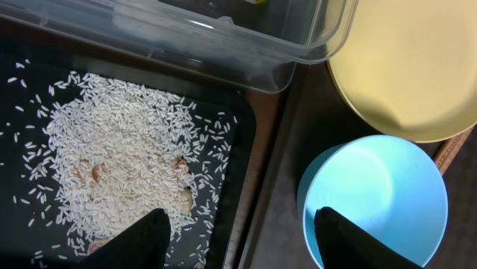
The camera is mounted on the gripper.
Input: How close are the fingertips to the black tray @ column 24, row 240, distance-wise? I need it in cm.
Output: 20.7 cm
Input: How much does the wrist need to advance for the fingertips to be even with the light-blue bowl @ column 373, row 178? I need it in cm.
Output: 11.5 cm
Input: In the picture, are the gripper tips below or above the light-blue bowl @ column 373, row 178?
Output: below
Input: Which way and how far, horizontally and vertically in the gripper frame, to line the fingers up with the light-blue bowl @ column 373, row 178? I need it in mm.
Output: 126 mm to the right / 65 mm down
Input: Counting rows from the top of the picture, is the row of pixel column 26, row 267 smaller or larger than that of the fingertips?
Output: larger
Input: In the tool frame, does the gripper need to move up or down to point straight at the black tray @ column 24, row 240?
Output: down
